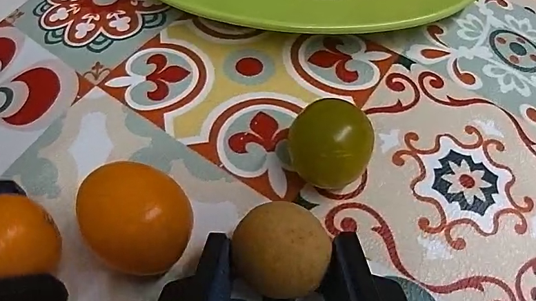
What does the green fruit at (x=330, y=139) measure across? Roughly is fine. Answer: Roughly 3 cm.
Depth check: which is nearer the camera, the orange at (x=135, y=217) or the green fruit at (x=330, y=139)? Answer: The orange.
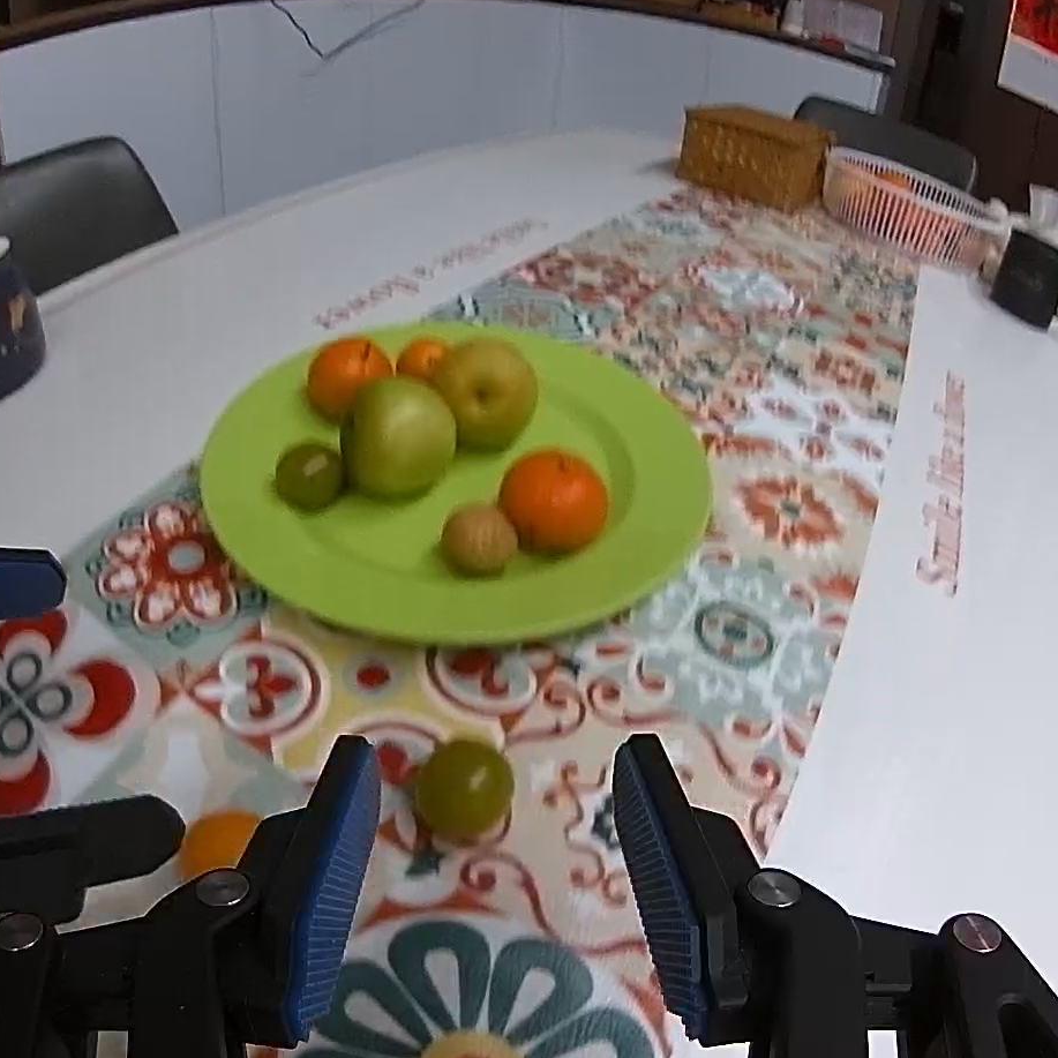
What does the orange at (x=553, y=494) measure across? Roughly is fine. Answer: Roughly 4 cm.
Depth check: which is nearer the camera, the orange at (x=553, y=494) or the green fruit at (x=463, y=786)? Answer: The green fruit.
